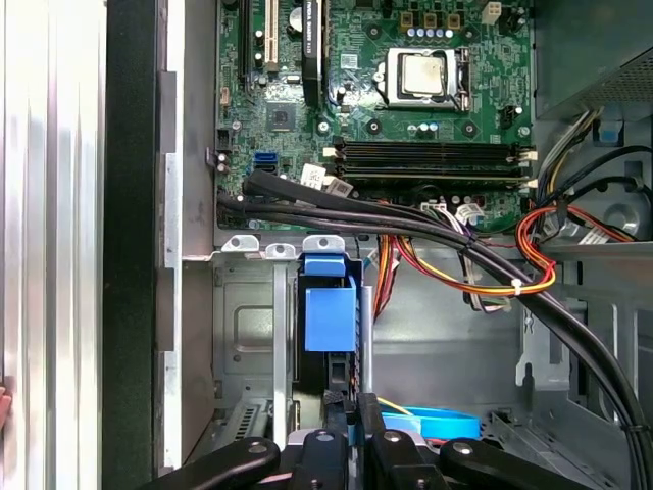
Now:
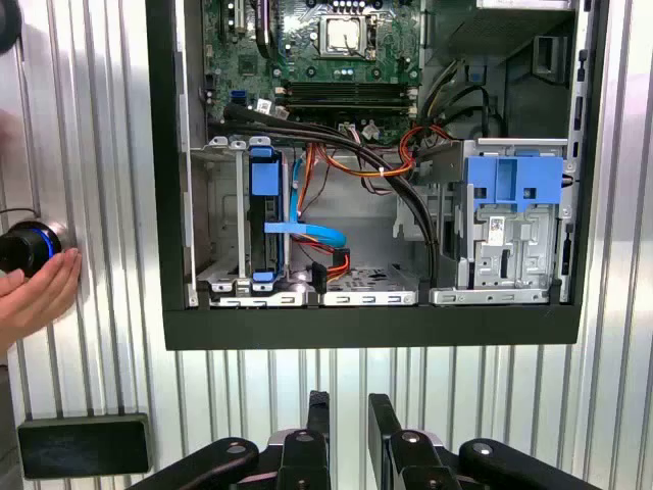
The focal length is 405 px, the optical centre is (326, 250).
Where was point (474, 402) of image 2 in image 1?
hidden
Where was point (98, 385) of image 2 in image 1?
hidden
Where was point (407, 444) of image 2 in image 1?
on the gripper
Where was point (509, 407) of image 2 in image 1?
hidden
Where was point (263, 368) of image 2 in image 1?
hidden
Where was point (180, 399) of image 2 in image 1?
hidden
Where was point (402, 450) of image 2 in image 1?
on the gripper
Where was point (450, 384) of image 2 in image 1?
hidden
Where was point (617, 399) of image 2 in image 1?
out of view
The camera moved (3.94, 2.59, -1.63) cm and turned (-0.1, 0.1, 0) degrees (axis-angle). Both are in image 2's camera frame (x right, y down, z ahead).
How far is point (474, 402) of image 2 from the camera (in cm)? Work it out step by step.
In image 1: hidden, so can't triangulate
Depth by eye: about 41.1 cm
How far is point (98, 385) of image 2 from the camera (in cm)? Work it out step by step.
In image 1: hidden, so can't triangulate
Depth by eye: about 43.1 cm
